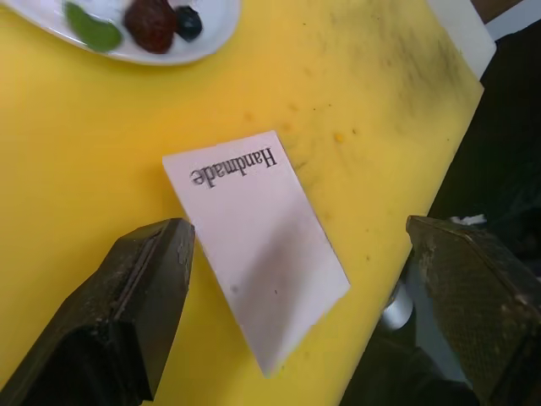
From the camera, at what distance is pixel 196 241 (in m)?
0.121

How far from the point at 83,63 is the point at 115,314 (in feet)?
0.351

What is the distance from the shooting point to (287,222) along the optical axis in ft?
0.474

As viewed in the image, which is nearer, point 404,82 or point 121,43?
point 121,43

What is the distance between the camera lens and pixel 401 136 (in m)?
0.250

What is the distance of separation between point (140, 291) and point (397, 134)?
232 mm

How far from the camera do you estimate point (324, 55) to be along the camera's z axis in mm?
217

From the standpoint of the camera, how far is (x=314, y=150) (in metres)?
0.188

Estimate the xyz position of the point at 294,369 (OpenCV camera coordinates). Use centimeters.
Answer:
(1.0, 6.9, 14.1)

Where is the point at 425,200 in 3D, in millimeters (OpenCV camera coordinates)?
(119, -5, 254)

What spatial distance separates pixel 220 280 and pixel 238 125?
8.0 cm

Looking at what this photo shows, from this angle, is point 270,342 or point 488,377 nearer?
point 488,377

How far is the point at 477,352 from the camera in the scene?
7.0 centimetres

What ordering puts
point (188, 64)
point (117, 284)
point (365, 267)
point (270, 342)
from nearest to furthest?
point (117, 284), point (270, 342), point (188, 64), point (365, 267)

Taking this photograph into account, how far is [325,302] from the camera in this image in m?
0.145

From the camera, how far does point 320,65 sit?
0.211 meters

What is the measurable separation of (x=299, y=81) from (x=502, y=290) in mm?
161

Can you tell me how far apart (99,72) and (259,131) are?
0.242 feet

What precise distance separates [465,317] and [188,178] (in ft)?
0.296

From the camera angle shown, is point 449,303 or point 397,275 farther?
point 397,275

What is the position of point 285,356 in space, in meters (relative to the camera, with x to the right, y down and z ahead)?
(0.006, 0.055, 0.122)

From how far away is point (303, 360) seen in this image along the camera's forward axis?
0.479 ft

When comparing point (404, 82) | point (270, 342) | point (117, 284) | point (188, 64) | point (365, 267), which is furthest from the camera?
point (404, 82)
